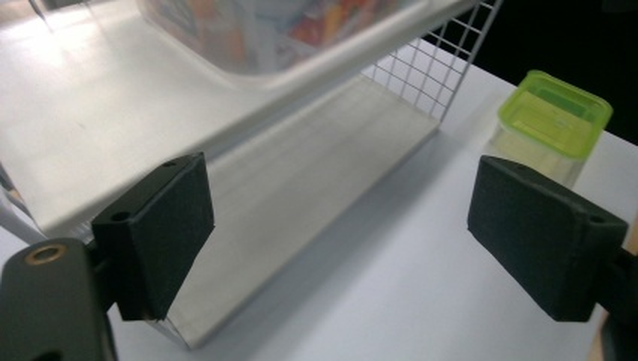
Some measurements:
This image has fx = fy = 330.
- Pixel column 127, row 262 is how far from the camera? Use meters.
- Close to 0.068 m.
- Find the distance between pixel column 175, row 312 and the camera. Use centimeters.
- Depth: 27.3 cm.
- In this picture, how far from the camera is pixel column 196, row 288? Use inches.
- Maybe 11.3 in.
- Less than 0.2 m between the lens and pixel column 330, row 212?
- No
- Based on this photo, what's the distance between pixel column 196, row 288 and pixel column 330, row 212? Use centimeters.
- Roughly 14.6 cm in a straight line.
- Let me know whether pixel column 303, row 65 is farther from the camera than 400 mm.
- No
